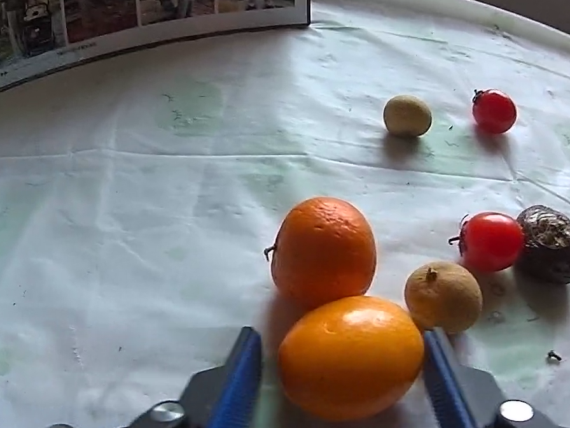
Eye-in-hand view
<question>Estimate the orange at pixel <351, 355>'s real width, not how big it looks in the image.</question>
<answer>~41 mm</answer>
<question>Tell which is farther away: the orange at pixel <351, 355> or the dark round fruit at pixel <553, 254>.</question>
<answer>the dark round fruit</answer>
